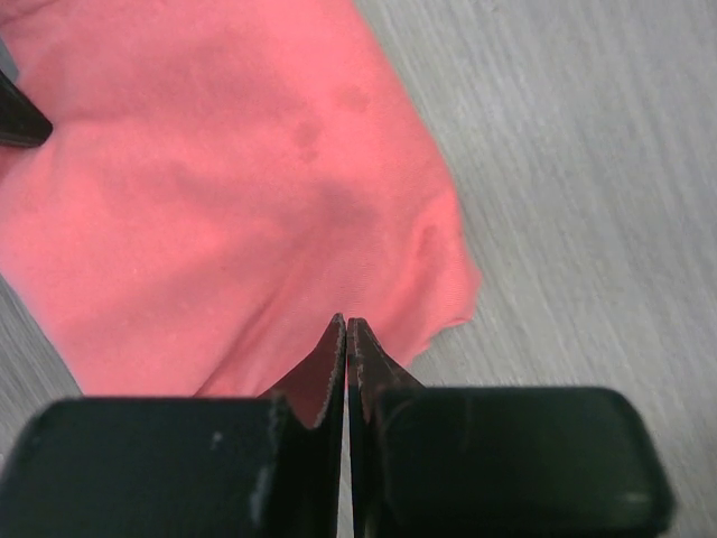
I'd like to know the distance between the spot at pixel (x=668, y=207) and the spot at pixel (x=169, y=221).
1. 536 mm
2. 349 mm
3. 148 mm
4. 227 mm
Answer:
4.
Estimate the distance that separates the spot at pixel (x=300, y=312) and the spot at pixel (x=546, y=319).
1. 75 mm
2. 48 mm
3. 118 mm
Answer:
3.
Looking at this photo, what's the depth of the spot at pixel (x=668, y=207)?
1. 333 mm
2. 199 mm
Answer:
2.
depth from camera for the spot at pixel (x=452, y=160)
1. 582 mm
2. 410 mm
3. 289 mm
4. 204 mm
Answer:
4.
